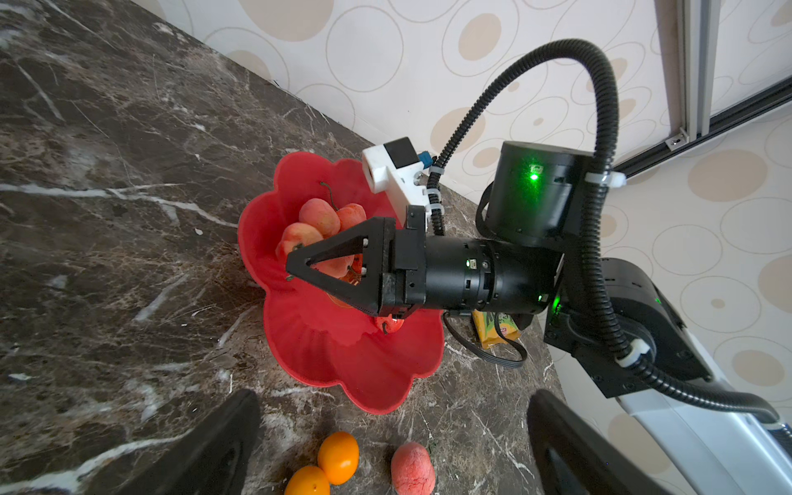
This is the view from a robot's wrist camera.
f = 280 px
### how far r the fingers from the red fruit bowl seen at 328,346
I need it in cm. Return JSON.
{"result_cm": 18.5}

